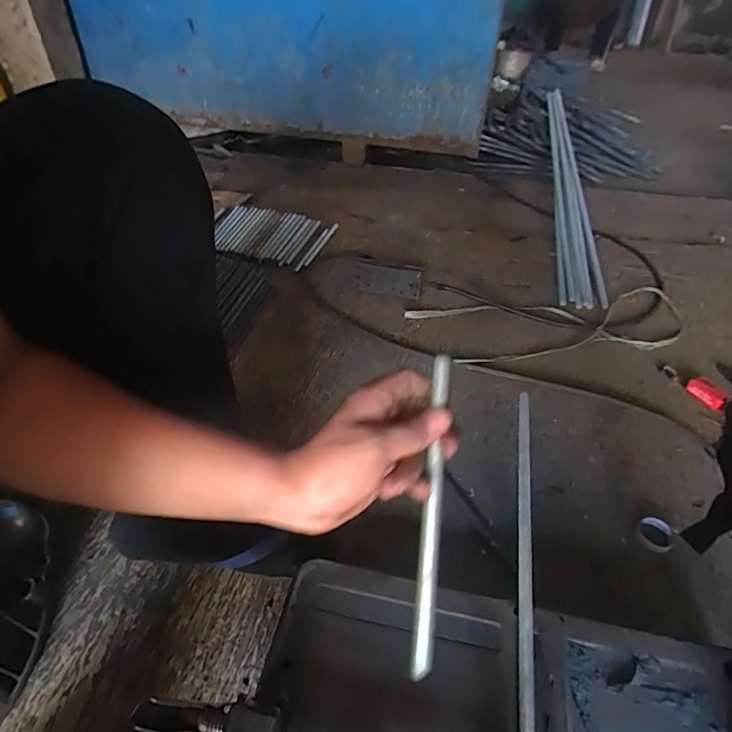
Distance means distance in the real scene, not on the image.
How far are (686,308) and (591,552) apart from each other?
0.57 metres

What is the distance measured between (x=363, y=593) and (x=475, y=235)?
0.87 m

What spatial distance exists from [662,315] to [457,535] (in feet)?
1.98

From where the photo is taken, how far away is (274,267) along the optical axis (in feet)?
3.31

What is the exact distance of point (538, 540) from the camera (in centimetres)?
60.4

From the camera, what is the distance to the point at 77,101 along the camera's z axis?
0.33 metres

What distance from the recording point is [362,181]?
1.32 metres

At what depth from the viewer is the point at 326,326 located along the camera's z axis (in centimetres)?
89.5

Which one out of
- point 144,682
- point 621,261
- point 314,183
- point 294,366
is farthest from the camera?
point 314,183

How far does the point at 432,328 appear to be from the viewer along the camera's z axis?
87.2 centimetres

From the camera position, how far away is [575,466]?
2.198 ft

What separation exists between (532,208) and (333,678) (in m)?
1.13

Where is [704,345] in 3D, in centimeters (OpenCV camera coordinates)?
(59.8, -3.6, 83.9)

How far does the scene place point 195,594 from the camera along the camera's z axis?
0.54 m

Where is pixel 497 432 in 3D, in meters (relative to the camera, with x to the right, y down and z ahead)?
(0.193, 0.098, 0.697)

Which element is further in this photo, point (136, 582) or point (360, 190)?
point (360, 190)

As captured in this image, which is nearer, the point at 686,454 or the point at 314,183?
the point at 686,454

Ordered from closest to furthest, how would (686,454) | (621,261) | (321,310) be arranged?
(686,454) < (321,310) < (621,261)

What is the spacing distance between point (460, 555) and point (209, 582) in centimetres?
29.4

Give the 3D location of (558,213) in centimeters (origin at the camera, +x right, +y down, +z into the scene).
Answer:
(48.3, -38.4, 119.4)

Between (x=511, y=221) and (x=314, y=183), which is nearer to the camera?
(x=511, y=221)

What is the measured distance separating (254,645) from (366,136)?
1.32 m

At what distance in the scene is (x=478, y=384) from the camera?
0.77m
